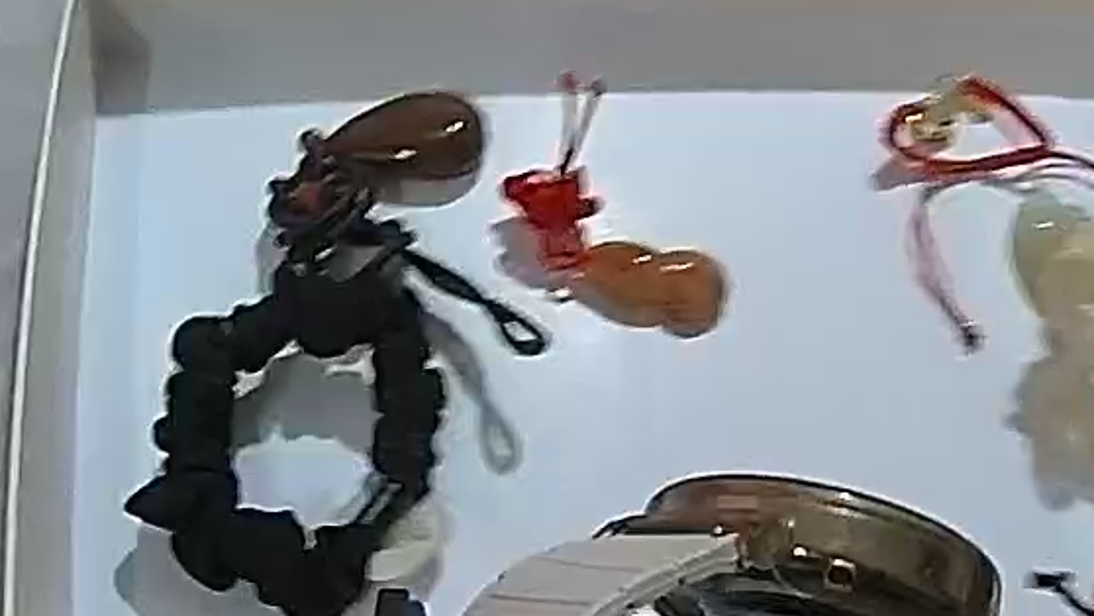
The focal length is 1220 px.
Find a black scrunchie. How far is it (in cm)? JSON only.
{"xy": [297, 571], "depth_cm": 22.0}
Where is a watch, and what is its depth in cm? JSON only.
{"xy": [853, 589], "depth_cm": 11.9}
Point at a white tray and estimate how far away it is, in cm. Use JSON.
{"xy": [755, 75], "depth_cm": 31.2}
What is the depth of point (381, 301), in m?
0.245
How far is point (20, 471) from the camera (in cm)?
20.5
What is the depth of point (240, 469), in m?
0.244
